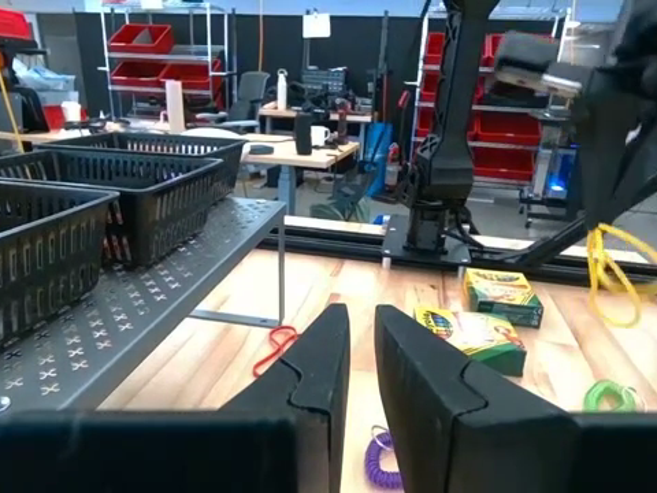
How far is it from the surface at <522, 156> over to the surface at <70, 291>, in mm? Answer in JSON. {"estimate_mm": 3884}
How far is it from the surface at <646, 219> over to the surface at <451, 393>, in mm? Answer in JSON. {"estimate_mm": 4284}
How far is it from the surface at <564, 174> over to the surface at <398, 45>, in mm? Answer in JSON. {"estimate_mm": 1792}
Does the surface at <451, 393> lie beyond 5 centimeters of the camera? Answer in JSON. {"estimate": true}
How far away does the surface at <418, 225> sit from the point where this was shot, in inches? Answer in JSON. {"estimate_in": 25.3}
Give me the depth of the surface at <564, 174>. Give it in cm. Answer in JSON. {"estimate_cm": 350.5}
